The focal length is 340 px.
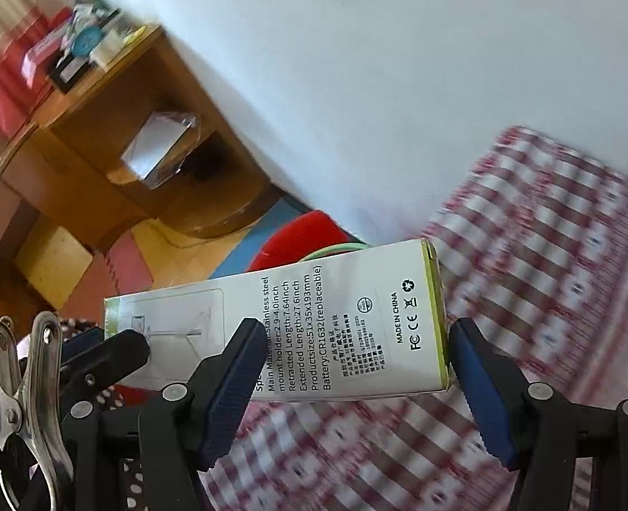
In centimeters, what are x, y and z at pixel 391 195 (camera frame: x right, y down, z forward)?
(13.4, -10.4, 58.7)

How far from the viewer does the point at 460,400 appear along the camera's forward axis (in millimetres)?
180

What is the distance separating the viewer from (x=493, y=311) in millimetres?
193

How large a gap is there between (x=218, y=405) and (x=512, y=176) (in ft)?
0.808

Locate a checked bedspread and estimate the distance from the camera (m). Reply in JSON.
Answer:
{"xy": [554, 307], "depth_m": 0.178}

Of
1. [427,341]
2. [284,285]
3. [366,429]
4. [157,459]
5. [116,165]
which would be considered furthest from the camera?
[116,165]

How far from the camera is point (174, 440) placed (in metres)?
0.064

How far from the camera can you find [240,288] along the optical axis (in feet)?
0.461

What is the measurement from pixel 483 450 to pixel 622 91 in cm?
24.9

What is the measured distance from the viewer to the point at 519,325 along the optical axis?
183mm

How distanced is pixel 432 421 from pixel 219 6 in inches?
22.91

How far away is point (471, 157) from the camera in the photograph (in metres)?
0.336

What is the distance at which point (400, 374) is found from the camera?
0.343 feet

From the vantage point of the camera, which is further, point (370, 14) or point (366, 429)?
point (370, 14)

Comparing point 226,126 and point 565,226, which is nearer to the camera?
point 565,226

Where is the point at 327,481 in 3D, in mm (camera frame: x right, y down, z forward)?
(4, 144, 186)

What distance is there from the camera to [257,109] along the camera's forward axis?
27.80 inches

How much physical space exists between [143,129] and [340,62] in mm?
1038
